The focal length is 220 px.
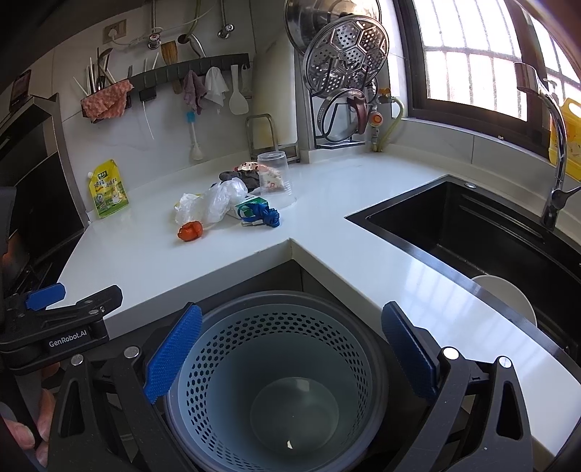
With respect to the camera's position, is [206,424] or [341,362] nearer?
[206,424]

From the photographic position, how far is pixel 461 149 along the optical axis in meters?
0.478

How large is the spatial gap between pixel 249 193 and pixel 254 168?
55mm

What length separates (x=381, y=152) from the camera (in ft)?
2.391

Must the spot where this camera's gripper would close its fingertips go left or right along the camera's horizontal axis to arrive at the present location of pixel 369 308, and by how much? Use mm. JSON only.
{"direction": "right", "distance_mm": 77}

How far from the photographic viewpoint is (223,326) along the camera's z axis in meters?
0.309

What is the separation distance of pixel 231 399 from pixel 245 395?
4.9 centimetres

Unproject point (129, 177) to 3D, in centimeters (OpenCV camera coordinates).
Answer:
(-56.1, -24.3, 59.2)

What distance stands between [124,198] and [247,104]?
1.757ft

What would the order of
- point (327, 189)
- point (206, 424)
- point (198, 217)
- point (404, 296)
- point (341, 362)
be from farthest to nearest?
point (327, 189), point (198, 217), point (341, 362), point (206, 424), point (404, 296)

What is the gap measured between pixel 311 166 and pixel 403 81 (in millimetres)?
544

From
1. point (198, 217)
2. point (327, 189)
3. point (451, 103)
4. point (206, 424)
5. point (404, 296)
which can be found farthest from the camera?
point (451, 103)

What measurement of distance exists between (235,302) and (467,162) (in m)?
0.714

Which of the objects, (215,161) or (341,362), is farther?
(215,161)

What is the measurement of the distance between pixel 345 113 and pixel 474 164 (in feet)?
1.402

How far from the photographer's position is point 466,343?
0.458ft

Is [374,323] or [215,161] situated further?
[215,161]

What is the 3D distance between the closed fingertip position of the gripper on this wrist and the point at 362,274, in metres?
0.131

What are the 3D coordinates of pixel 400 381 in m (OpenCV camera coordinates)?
(0.128, 0.158, 0.206)

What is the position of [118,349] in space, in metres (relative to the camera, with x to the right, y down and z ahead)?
(-0.258, 0.150, 0.230)

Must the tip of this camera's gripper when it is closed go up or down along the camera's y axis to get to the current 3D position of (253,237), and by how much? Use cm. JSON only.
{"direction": "up", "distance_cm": 5.1}

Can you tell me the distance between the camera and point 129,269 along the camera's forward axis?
291 millimetres

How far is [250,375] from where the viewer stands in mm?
384

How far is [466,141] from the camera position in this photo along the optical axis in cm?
45.3

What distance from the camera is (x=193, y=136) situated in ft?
2.138

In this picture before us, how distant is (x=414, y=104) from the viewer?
64.7 cm

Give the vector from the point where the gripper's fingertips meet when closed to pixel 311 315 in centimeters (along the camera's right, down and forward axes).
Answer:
(2.8, 6.1, 18.3)
